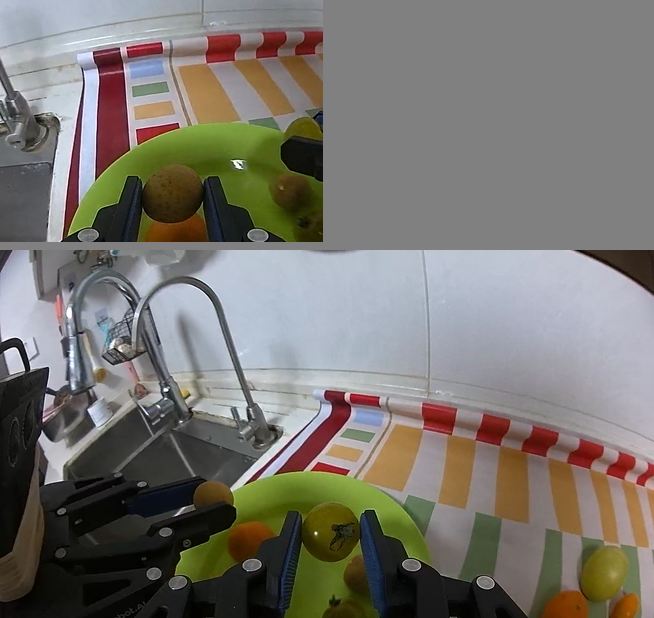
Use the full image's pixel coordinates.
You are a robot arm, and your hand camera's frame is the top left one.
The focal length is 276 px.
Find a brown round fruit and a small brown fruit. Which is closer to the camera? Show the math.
Brown round fruit: pixel (172, 198), depth ≈ 11.0 cm
Small brown fruit: pixel (285, 191), depth ≈ 17.7 cm
Compare the depths: 11.0 < 17.7
Closer to the camera: brown round fruit
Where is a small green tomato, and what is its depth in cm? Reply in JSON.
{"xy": [314, 228], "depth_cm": 15.1}
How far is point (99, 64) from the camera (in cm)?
31.8
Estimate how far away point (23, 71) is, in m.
0.312
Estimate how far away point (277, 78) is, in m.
0.318
